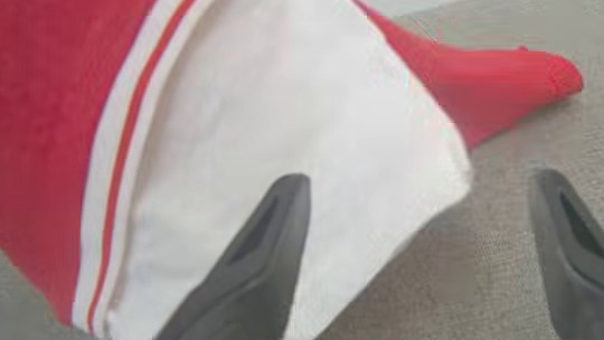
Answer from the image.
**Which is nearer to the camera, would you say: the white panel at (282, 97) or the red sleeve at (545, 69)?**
the white panel

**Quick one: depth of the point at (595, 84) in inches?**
11.1 inches

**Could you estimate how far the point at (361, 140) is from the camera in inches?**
8.1 inches

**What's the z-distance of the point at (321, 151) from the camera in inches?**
8.4 inches

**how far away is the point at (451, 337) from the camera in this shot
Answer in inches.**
7.6 inches

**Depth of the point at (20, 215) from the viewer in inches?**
9.0 inches

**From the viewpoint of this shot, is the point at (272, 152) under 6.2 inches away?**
no

